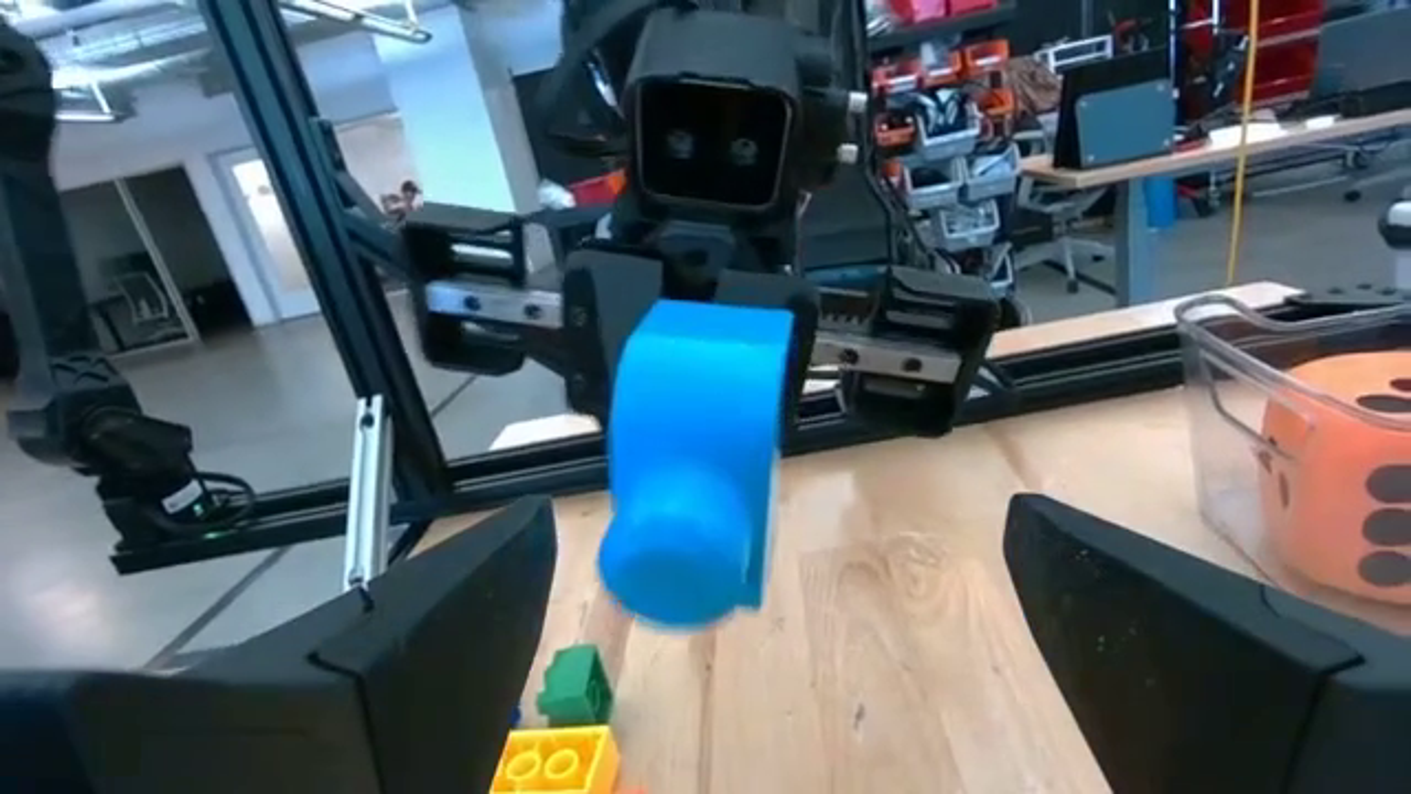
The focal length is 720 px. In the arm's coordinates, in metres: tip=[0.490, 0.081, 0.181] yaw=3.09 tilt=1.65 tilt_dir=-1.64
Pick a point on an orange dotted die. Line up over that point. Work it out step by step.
Orange dotted die: pixel (1334, 462)
Going straight down, the gripper lands: below the picture
Error right in the picture ≈ 0.210 m
Error up in the picture ≈ 0.155 m
Picture right, in the arm's axes = (cos(yaw), sin(yaw)) = (cos(3.09), sin(3.09)) = (-0.999, 0.052)
Picture up, in the arm's axes = (-sin(yaw), cos(yaw)) = (-0.052, -0.999)
Move = error right × picture right + error up × picture up = 0.210 × (-0.999, 0.052) + 0.155 × (-0.052, -0.999) = (-0.218, -0.144) m
Goal = tip + move = (0.490, 0.081) + (-0.218, -0.144) = (0.272, -0.063) m
Distance to move = √((-0.218)² + (-0.144)²) = 0.261 m
Lined up to begin with (within 0.02 m)? 0.261 ≥ 0.02, so no
